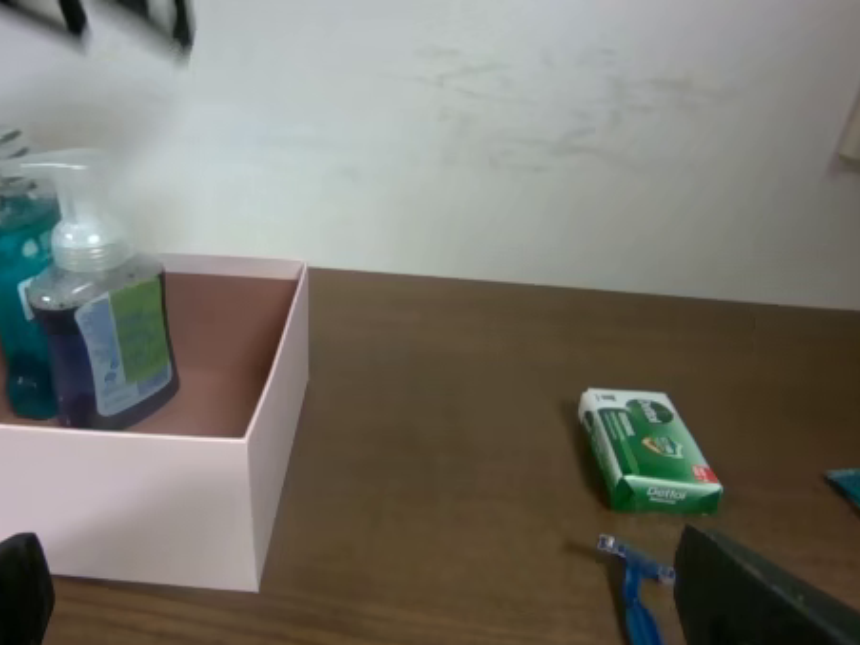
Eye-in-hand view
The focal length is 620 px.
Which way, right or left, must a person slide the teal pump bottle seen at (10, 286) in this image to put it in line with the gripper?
right
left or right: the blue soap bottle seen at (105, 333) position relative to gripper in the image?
left
